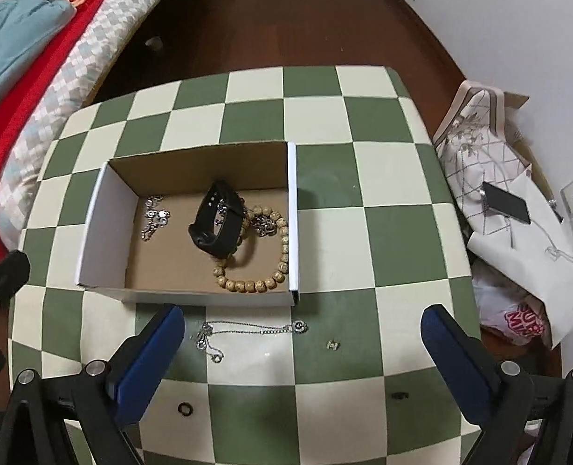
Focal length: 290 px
- How far back from the lens is the smartphone at (506, 202)?
A) 27.8 centimetres B) 51.4 centimetres C) 15.1 centimetres
- B
- From where this photo was taken, how far away is the cardboard box at (190, 293)?
A) 2.2 centimetres B) 4.4 centimetres C) 8.9 centimetres D) 18.2 centimetres
- D
- Any idea how far the small silver charm at (332, 345) is from the smartphone at (506, 202)?
A) 107.0 centimetres B) 56.7 centimetres
- B
- Let me know the depth of point (486, 217).
A) 24.7 centimetres B) 53.0 centimetres C) 36.2 centimetres D) 77.6 centimetres
- B
- Is the small silver charm at (332, 345) more than 10 centimetres from where the picture was taken?
A) Yes B) No
- A
